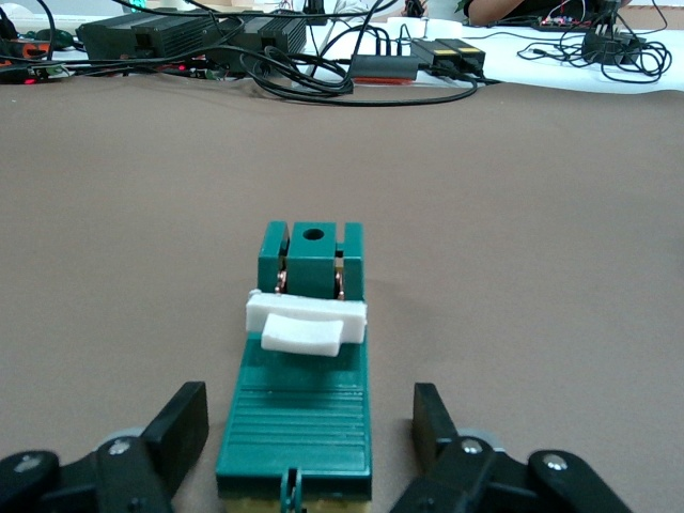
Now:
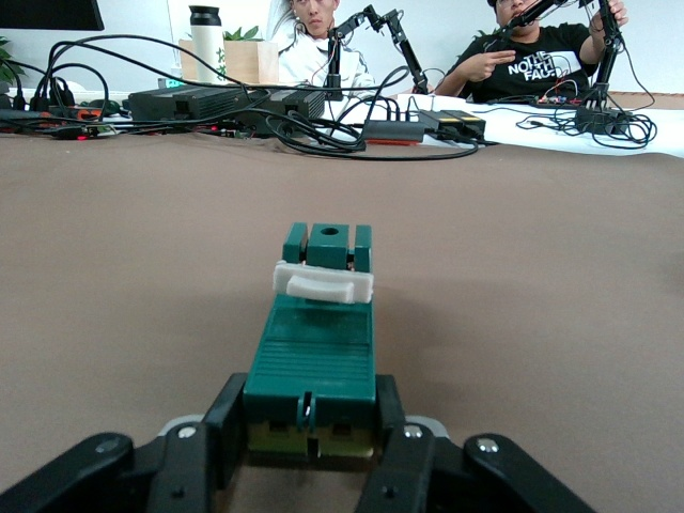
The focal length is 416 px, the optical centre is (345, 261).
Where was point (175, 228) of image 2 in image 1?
[140, 205]
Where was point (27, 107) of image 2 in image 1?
out of view
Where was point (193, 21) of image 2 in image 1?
out of view
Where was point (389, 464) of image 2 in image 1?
on the gripper
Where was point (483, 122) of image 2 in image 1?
[482, 54]
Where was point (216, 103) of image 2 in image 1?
[182, 34]
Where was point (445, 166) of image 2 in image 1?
[441, 112]
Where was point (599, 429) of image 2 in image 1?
[618, 469]
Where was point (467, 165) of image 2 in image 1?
[466, 110]
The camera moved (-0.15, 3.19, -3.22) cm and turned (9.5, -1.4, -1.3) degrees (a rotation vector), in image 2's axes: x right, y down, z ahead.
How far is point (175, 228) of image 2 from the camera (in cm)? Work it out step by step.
Match in image 1: (140, 205)
Lens distortion: small
With the camera's turn undone = (140, 205) rotated by (-9.5, 1.4, 1.3) degrees = (155, 270)
Disparity in y = 270 - 228 = 42 px
Pixels from centre = 270 - 261 = 9 px
Depth = (focal length * move down - pixels from centre * move ahead) / disparity = (416 * 3.19 - 9 * (-3.22)) / 42 = (1327.04 - (-28.98)) / 42 = 1356.02 / 42 = 32.3 cm
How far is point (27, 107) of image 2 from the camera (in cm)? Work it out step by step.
Match in image 1: out of view, so can't triangulate
Depth ≈ 71.2 cm
